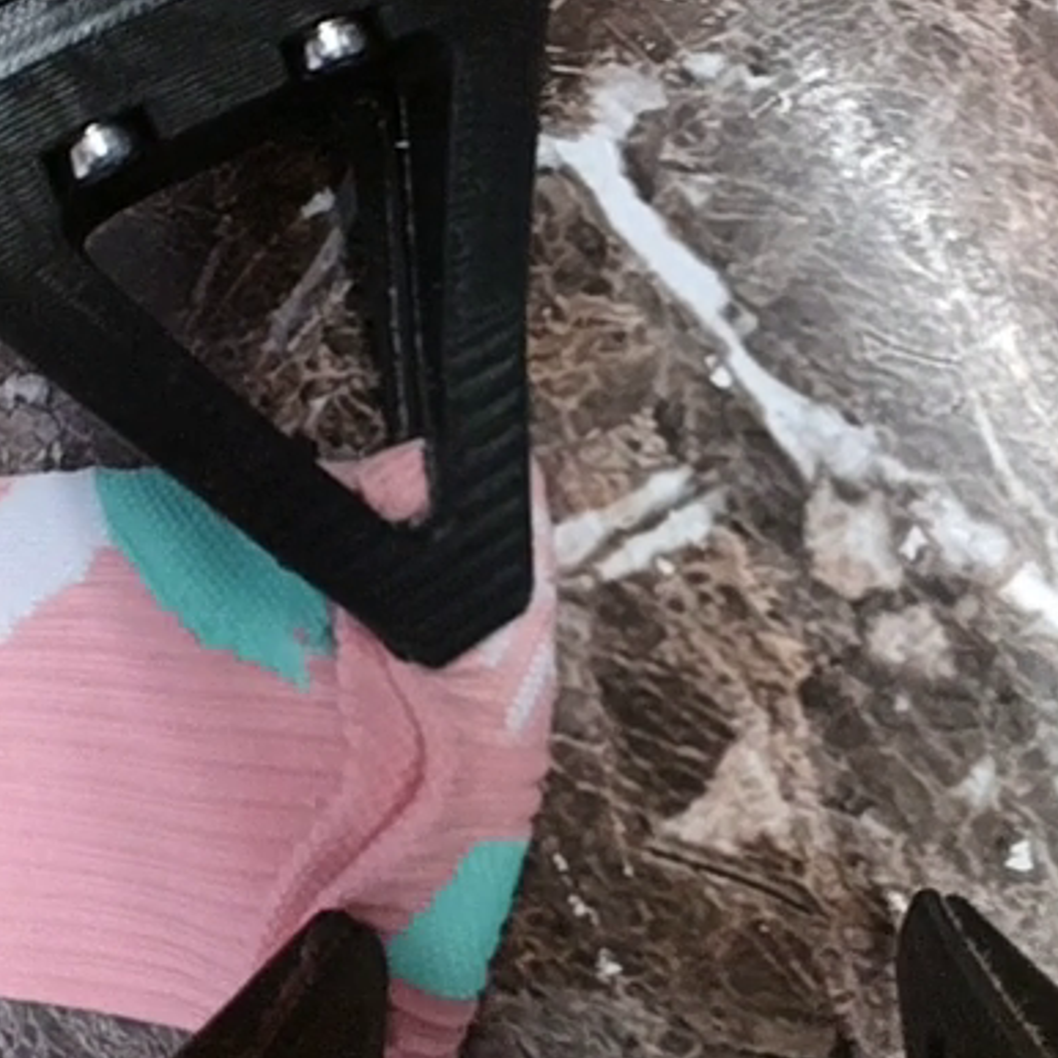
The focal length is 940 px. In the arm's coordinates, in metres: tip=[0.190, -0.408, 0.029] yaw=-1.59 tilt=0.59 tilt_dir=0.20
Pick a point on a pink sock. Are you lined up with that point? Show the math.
Pink sock: at (86, 752)
Spot straight below the gripper: (661, 910)
Offset right in the picture ~ -0.080 m
Offset up in the picture ~ 0.016 m
Picture right, in the arm's axes = (cos(yaw), sin(yaw)) = (cos(-1.59), sin(-1.59)) = (-0.019, -1.000)
Picture up, in the arm's axes = (-sin(yaw), cos(yaw)) = (1.000, -0.019)
Move = offset right * picture right + offset up * picture up = -0.080 * (-0.019, -1.000) + 0.016 * (1.000, -0.019) = (0.018, 0.080) m
Target = tip + move = (0.190, -0.408) + (0.018, 0.080) = (0.208, -0.328) m
Distance to move = sqrt(0.018**2 + 0.080**2) = 0.082 m
Lined up (within 0.02 m)? 0.082 >= 0.02, so no
